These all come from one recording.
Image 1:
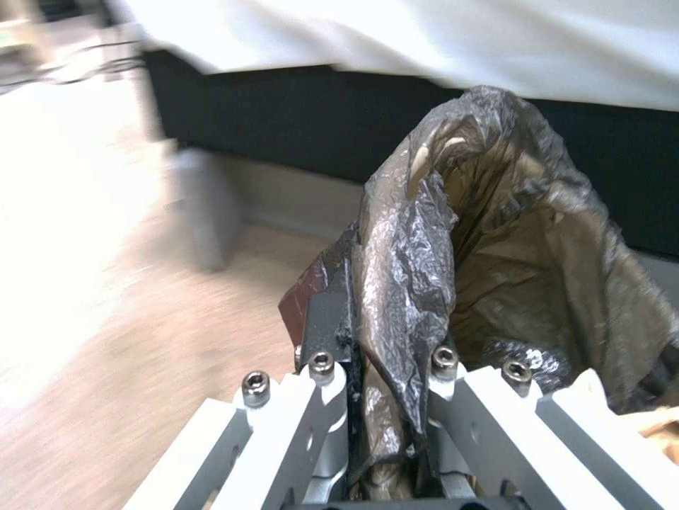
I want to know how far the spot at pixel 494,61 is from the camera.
33.7 cm

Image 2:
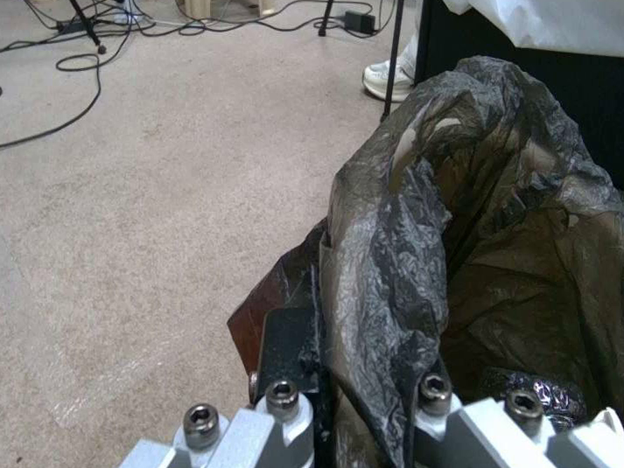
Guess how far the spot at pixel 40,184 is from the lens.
93.6 cm

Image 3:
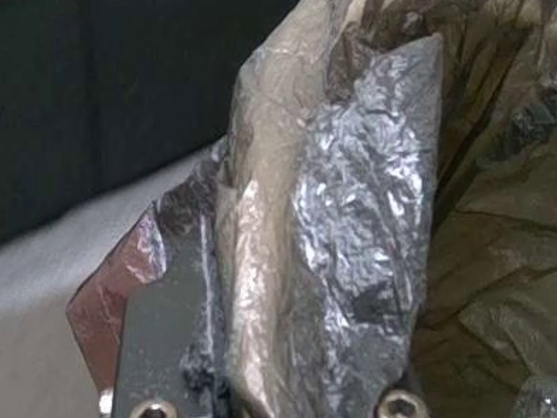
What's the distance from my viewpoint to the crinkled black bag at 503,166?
18.4 cm

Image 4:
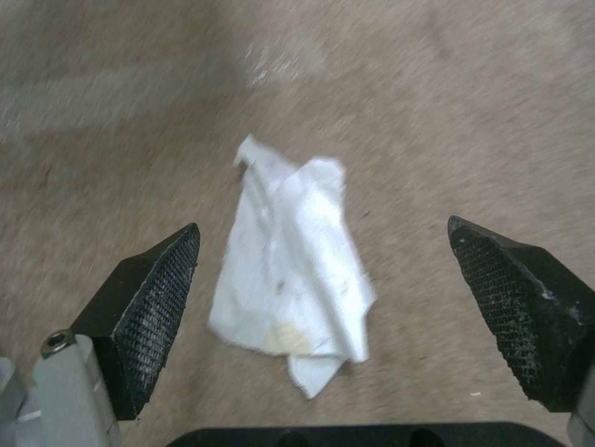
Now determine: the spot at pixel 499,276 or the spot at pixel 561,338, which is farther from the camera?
the spot at pixel 499,276

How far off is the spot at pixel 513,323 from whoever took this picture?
9.0 cm

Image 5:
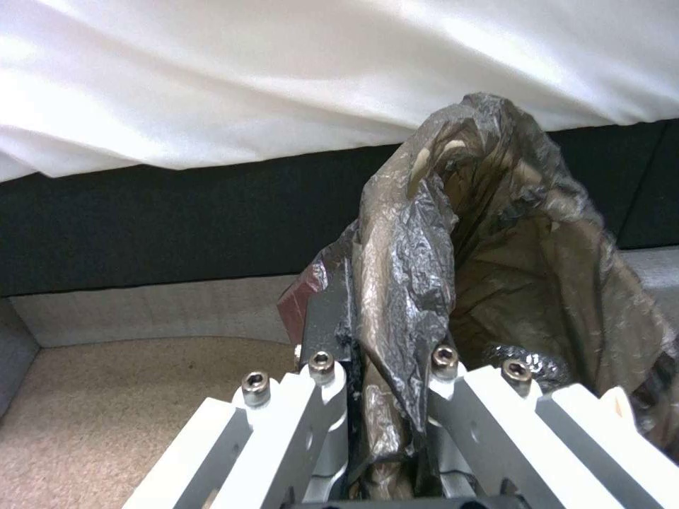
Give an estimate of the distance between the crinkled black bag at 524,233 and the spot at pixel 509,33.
14.5 cm

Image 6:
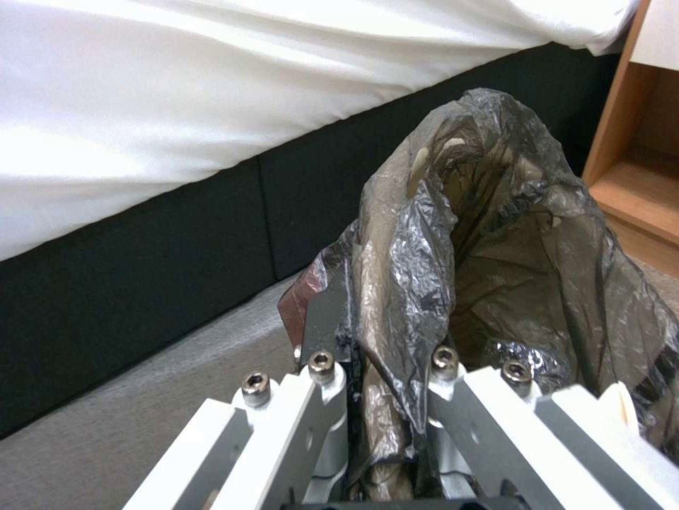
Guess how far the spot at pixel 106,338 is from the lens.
38.1 cm

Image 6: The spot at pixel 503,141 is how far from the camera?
15.8 cm

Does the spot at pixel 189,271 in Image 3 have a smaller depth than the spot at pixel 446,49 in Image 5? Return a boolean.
true

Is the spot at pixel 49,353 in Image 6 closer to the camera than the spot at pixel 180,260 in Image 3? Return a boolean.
false

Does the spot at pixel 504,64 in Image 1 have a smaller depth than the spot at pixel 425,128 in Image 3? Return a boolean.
false

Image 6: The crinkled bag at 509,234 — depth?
18.0 cm

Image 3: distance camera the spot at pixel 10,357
50.4 cm

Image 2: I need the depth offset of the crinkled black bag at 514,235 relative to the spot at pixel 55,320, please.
-48.5 cm

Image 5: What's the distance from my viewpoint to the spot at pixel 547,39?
26.2 cm

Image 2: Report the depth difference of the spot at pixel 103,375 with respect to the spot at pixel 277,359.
49.9 cm

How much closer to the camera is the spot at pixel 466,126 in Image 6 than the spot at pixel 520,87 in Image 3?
2.3 cm

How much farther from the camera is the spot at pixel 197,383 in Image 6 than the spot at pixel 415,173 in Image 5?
31.1 cm

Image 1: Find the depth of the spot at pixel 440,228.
13.0 cm

